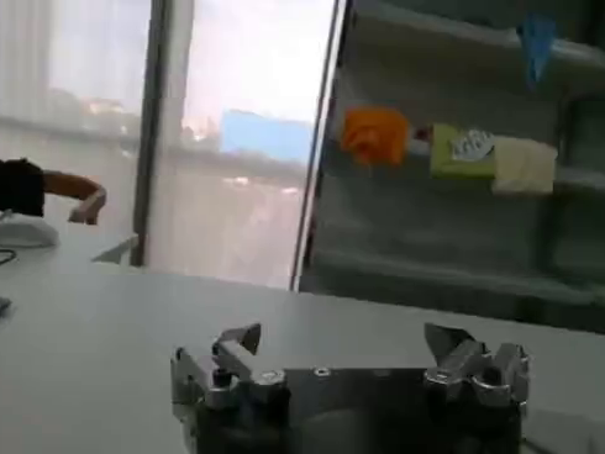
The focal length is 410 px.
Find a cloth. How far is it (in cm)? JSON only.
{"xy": [525, 157], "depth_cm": 118.2}
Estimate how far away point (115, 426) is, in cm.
30.0
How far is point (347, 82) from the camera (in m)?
1.495
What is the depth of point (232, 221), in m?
1.762
